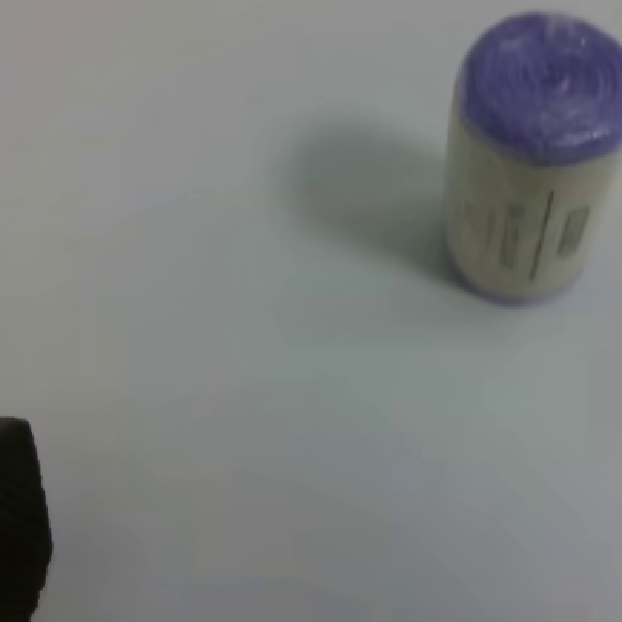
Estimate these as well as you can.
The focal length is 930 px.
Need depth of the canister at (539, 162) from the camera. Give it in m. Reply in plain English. The scene depth at the canister at (539, 162) is 0.296 m.
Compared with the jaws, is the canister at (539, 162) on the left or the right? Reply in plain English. To center on the canister at (539, 162), the arm must translate right.
